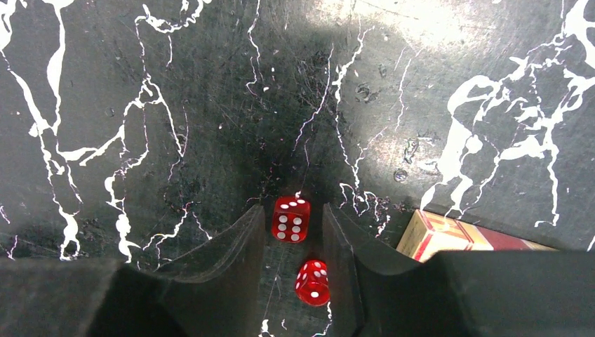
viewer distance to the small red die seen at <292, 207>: 6.0 in
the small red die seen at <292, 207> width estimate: 0.7 in
